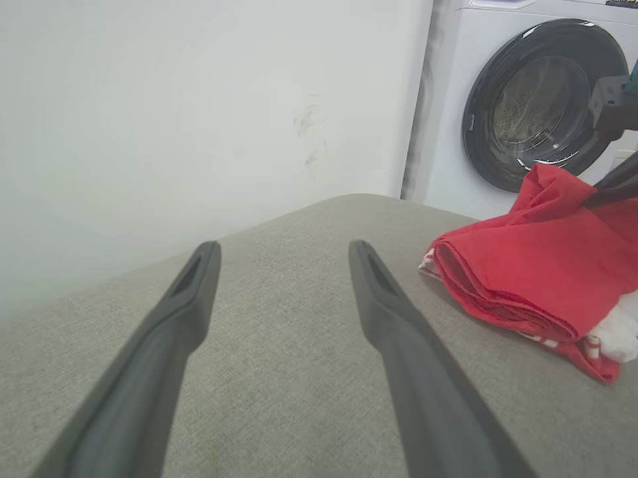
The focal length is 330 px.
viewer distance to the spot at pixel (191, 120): 52.7 cm
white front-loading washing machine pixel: (536, 99)
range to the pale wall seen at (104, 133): 43.5 cm
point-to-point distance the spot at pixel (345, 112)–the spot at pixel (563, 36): 65.9 cm
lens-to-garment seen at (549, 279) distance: 28.2 cm
